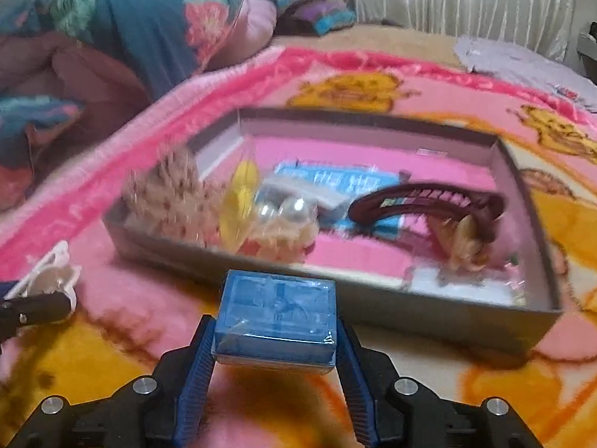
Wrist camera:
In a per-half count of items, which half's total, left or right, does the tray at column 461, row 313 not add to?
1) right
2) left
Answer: 2
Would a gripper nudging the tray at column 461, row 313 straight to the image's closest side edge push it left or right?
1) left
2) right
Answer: 2
